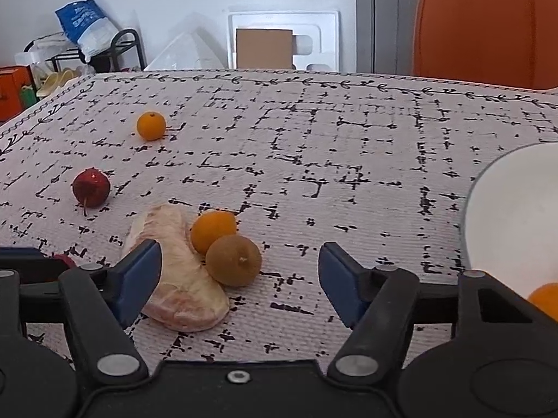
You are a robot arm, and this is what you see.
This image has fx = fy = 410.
Of the small red fruit at <92, 185> or the brown kiwi-like fruit at <234, 262>, which one would someone be wrong to call the one on the right in this photo?
A. the brown kiwi-like fruit
B. the small red fruit
B.
Which direction, right or left, is a sideways-moving arm going if it passes over the small red fruit at <92, 185> before the brown kiwi-like fruit at <234, 262>?
A. right
B. left
A.
